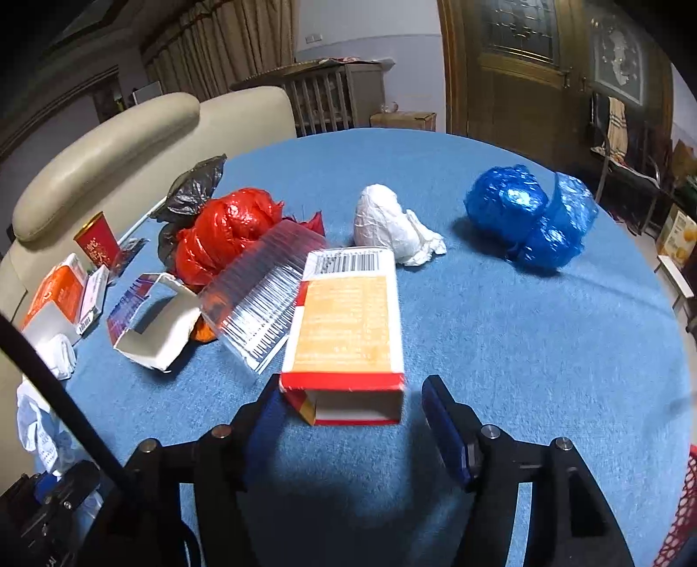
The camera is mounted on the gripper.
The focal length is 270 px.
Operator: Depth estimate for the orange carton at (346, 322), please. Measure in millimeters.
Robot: Its depth is about 111 millimetres.
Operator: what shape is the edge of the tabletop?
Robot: curved, like a circle
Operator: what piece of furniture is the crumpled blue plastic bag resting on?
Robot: table
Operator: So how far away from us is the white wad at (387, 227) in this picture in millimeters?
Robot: Around 172 millimetres.
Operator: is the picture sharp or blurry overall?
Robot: sharp
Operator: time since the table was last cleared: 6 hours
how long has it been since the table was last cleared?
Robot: 6 hours
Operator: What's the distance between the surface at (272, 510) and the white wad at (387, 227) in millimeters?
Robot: Close to 181 millimetres.
